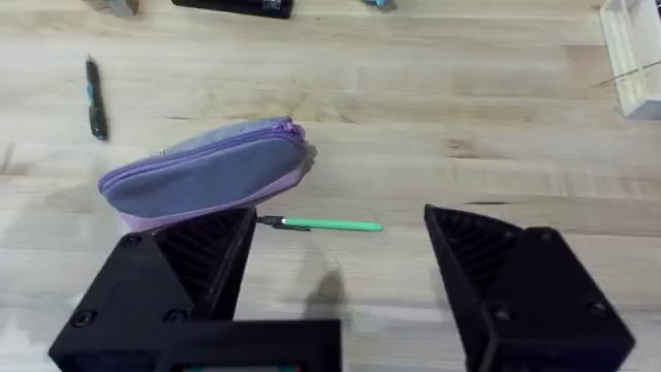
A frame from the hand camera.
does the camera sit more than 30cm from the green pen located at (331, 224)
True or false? True.
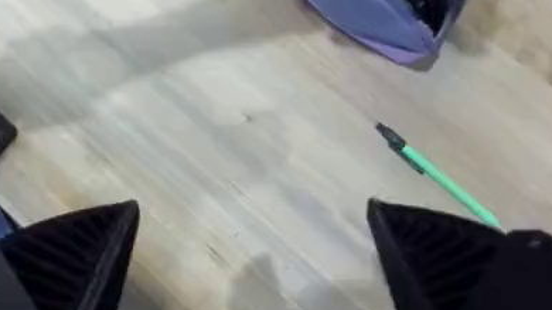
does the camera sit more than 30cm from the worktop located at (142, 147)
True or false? True.
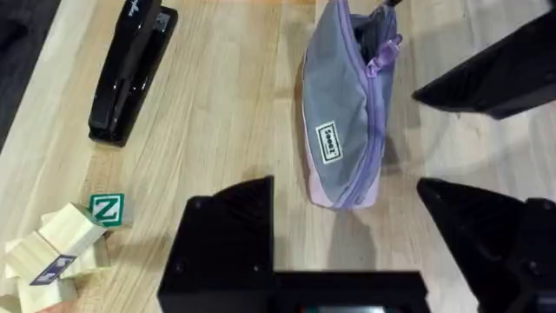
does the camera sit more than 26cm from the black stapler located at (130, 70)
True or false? True.
